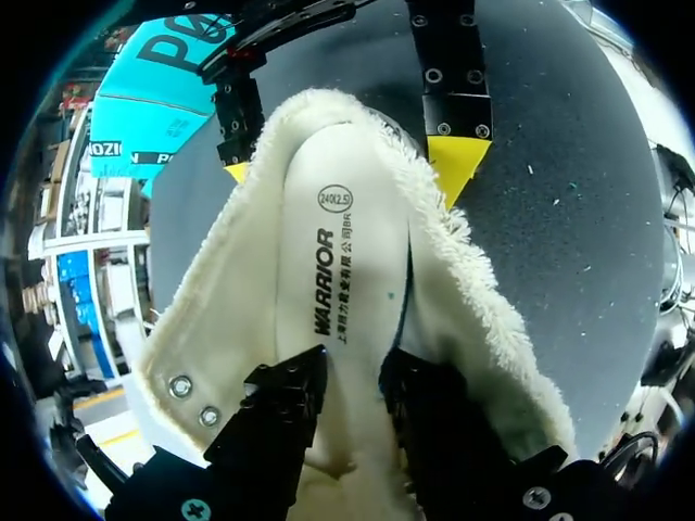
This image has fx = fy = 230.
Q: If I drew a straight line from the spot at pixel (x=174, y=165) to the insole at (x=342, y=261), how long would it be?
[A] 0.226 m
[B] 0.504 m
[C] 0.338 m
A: [C] 0.338 m
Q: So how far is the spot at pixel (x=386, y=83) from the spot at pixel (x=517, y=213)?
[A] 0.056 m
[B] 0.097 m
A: [B] 0.097 m
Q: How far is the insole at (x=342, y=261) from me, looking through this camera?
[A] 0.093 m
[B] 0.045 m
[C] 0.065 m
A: [A] 0.093 m
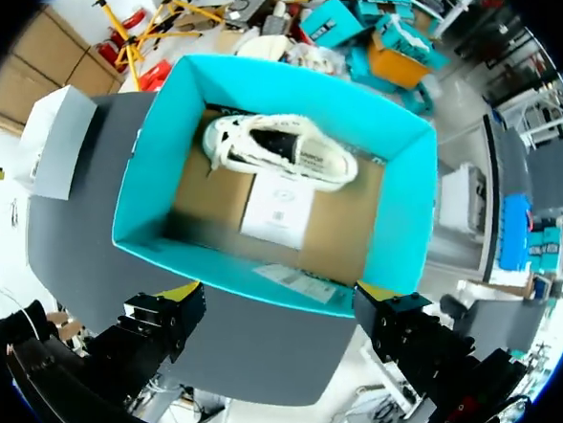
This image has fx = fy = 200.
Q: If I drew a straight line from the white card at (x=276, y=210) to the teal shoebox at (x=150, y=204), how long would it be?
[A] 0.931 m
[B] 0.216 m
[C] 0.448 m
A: [B] 0.216 m
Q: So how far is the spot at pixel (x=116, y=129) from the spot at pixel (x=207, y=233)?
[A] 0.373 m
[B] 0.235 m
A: [A] 0.373 m
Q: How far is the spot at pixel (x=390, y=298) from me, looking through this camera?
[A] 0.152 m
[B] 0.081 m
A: [B] 0.081 m
